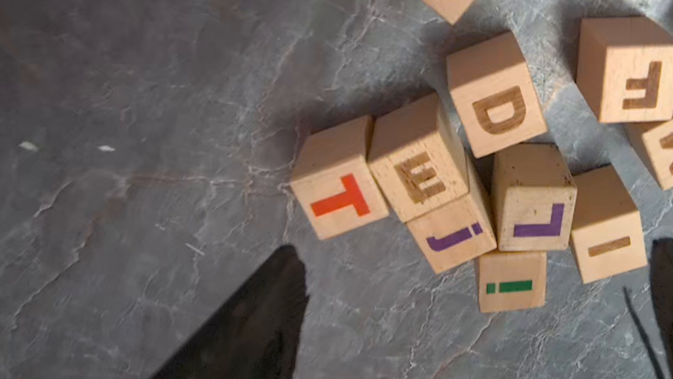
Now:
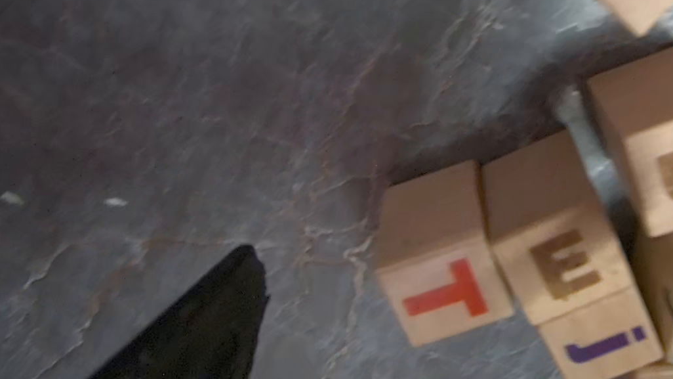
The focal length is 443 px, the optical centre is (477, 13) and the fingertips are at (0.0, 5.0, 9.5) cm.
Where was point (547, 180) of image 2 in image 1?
[412, 123]
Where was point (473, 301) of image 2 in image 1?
[359, 205]
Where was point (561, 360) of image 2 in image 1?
[425, 250]
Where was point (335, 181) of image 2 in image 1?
[269, 132]
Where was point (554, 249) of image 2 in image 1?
[411, 166]
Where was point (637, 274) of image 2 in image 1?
[486, 192]
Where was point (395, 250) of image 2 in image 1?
[304, 170]
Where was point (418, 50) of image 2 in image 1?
[325, 37]
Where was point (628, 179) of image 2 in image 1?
[461, 121]
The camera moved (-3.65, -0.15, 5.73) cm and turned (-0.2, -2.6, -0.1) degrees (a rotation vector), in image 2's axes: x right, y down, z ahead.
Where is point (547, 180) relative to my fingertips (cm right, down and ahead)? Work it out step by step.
Match in image 1: (412, 123)
Lens distortion: small
Without the rotation = (412, 123) rotated by (0.2, 2.6, 0.1) degrees = (432, 121)
Disparity in x = 432 - 547 = -115 px
Pixels from centre = 432 - 477 = -45 px
Depth = (focal length * move right - pixels from centre * move ahead) / disparity = (443 * (-3.65) - (-45) * 5.73) / (-115) = (-1616.95 - (-257.85)) / (-115) = -1359.1 / (-115) = 11.8 cm
Right of the camera ≈ 1.9 cm
Down from the camera ≈ 4.2 cm
From the fingertips = (right, down, depth) - fingertips = (1.9, 4.2, 11.8) - (0.0, 5.0, 9.5) = (1.9, -0.8, 2.3) cm
Would the fingertips close on that exact spot? no
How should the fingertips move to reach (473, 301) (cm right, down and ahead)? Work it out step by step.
Match in image 1: (359, 205)
Lens distortion: small
Without the rotation = (359, 205) rotated by (0.2, 2.6, 0.1) degrees = (380, 201)
Disparity in y = 201 - 301 = -100 px
Pixels from centre = 201 - 13 = 188 px
Depth = (focal length * move down - pixels from centre * move ahead) / disparity = (443 * (-0.15) - 188 * 5.73) / (-100) = (-66.45 - 1077.24) / (-100) = -1143.69 / (-100) = 11.4 cm
Right of the camera ≈ -0.1 cm
Down from the camera ≈ 6.9 cm
From the fingertips = (right, down, depth) - fingertips = (-0.1, 6.9, 11.4) - (0.0, 5.0, 9.5) = (-0.1, 1.9, 1.9) cm
Would the fingertips close on that exact spot? no
